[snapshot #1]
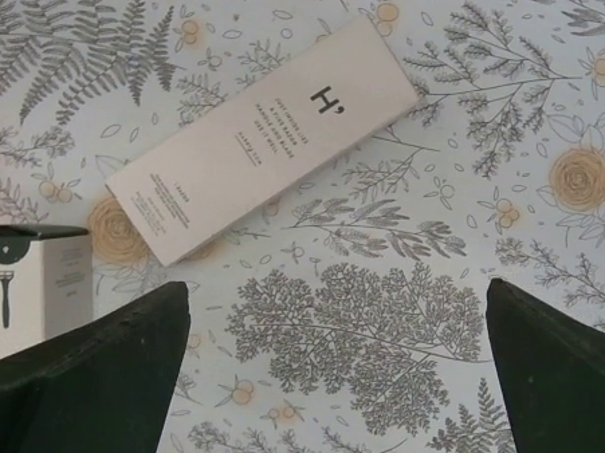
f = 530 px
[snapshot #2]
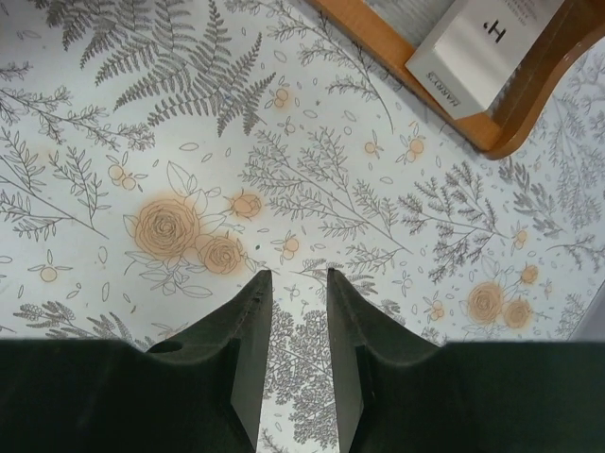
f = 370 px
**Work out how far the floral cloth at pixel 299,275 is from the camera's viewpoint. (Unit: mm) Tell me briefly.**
Roughly 282mm.

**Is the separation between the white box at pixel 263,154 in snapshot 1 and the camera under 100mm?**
no

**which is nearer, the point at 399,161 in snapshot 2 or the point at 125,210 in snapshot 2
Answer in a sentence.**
The point at 125,210 in snapshot 2 is closest.

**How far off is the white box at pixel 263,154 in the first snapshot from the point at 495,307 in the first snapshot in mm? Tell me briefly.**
Estimated: 169mm.

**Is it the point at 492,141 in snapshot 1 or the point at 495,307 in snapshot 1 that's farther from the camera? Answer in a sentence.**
The point at 492,141 in snapshot 1 is more distant.

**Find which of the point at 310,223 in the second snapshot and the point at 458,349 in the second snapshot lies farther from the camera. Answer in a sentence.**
The point at 310,223 in the second snapshot lies farther out.

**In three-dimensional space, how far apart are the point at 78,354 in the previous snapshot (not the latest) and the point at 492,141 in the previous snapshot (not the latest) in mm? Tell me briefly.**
Around 279mm.

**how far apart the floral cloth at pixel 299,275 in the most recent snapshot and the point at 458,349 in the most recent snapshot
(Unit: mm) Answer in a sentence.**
It's about 250mm.

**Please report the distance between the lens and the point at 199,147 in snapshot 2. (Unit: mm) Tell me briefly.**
Around 253mm.

